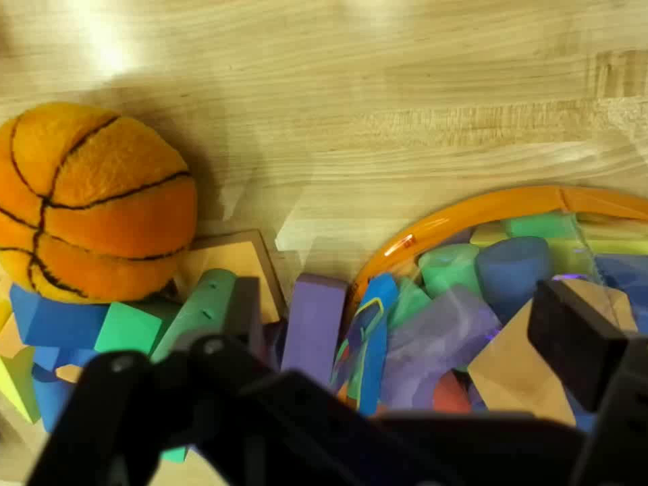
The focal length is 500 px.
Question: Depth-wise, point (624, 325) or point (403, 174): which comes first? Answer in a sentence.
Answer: It looks like point (624, 325) is nearer.

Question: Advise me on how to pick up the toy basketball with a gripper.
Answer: Open the jaws wide and squeeze its soft, fuzzy sides gently, or pinch a fold of the fabric if it's too wide to grasp.

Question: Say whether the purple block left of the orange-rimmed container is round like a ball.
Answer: No, it's a rectangular block.

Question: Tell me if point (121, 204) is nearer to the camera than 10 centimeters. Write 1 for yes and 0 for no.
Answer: 0

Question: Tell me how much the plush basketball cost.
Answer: I can't tell its price from the photo.

